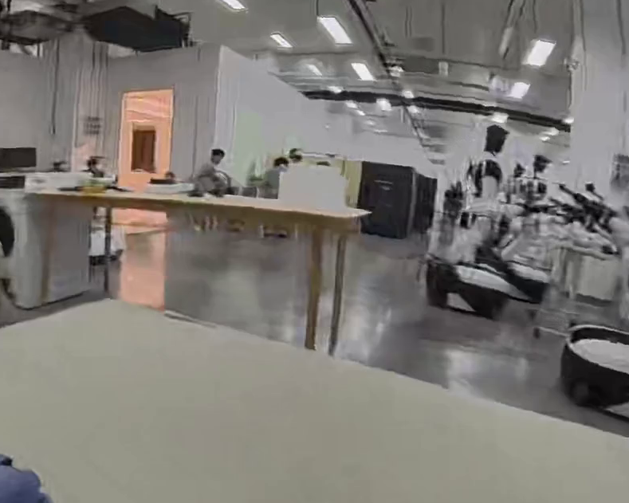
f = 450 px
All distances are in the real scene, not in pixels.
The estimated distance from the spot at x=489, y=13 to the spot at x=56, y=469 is 8.91 metres.
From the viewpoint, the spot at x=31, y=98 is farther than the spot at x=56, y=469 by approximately 6.05 metres.
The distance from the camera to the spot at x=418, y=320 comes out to 3.27 metres.
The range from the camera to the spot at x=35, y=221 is 2.26 metres.
